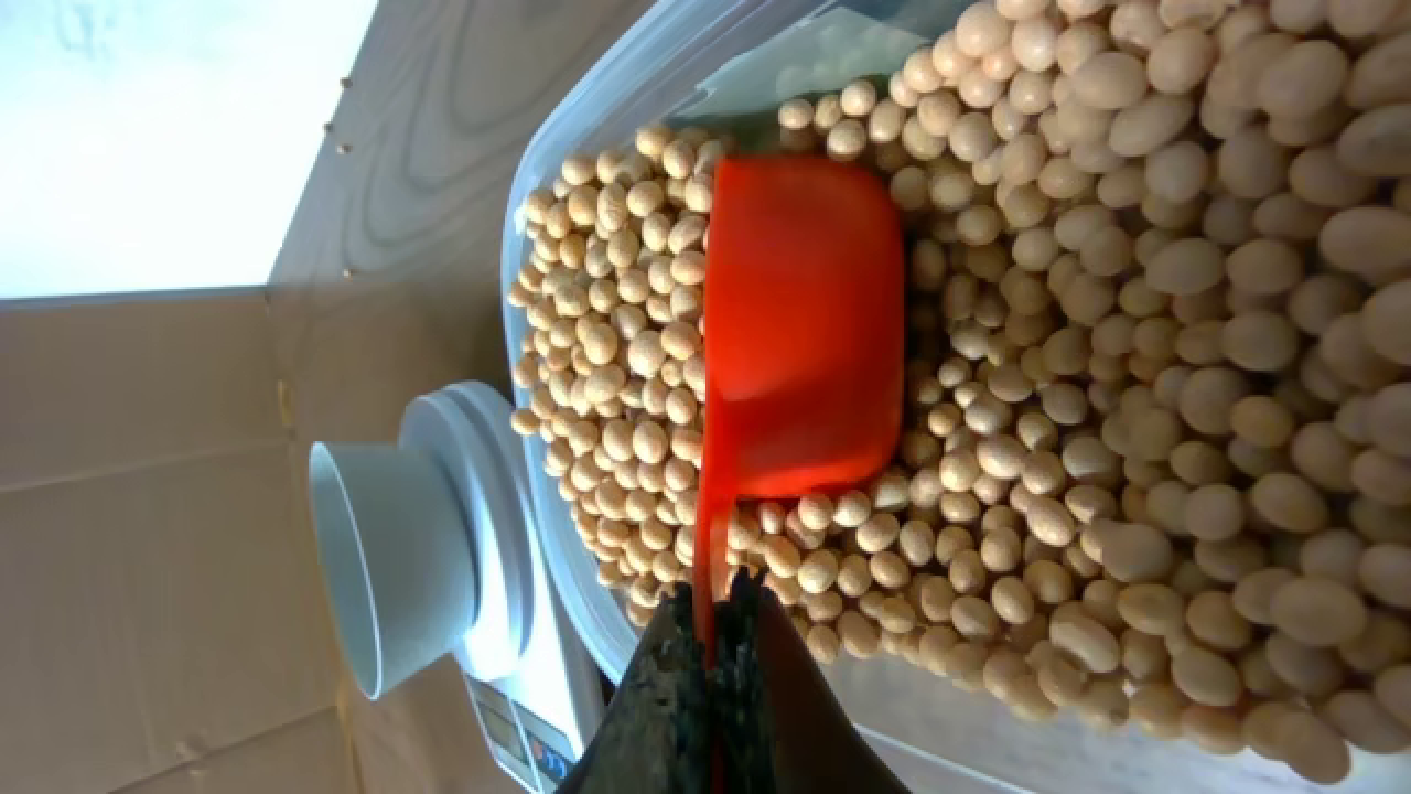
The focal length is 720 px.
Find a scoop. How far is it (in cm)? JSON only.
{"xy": [805, 331], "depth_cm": 10.2}
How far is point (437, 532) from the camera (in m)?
0.305
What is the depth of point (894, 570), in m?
0.114
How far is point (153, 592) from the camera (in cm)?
90.2
